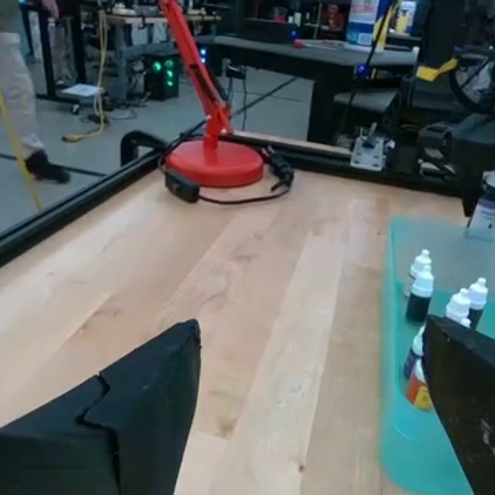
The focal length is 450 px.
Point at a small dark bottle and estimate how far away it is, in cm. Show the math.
Position in the image: (422, 286)
Edge pixels: (414, 320), (428, 265)
Span in pixels = √((428 - 414)² + (320 - 265)²) = 57 px
Real span ≈ 4.9 cm
Distance = focal length × real span / span in pixels = 450 × 4.9 / 57 = 38.7 cm
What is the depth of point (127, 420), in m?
0.064
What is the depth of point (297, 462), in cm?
25.2
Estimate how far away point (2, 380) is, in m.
0.279
